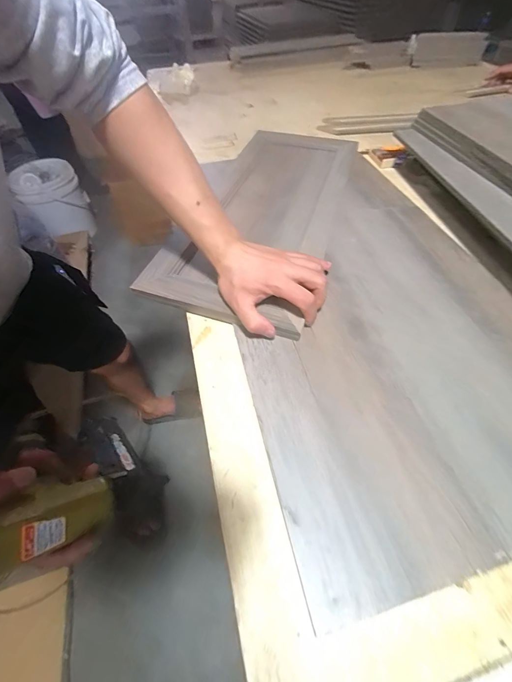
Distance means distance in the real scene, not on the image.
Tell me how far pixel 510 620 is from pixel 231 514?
21.6 centimetres

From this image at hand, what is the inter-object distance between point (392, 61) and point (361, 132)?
606 millimetres

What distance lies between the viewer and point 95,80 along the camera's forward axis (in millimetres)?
245

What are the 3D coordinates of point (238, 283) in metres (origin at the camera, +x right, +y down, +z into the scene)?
(-0.020, -0.072, 0.360)

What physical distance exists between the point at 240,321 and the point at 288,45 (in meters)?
1.27

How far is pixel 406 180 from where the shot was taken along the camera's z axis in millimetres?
580

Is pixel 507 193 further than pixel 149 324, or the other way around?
pixel 149 324

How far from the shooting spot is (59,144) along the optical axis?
1769 millimetres

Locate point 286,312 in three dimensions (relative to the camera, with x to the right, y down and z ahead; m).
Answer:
(0.039, -0.038, 0.377)

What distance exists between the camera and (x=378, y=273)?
1.446 feet

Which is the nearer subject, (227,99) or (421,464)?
(421,464)

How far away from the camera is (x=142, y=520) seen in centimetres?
102.3

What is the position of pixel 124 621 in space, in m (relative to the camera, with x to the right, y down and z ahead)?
(-0.347, 0.729, 0.921)

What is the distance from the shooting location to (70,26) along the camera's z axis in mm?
212

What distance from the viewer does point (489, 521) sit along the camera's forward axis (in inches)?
10.81

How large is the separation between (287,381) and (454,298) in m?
0.26

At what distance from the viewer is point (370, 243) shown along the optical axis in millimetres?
475

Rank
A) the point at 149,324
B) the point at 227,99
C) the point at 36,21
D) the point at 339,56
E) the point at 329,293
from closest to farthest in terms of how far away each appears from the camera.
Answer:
the point at 36,21 < the point at 329,293 < the point at 227,99 < the point at 339,56 < the point at 149,324

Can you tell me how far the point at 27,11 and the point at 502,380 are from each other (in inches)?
21.11

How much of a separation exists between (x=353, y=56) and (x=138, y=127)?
1.17 meters

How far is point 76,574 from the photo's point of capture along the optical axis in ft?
3.11

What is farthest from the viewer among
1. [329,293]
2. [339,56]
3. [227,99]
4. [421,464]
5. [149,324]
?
[149,324]

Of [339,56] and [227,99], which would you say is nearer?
[227,99]
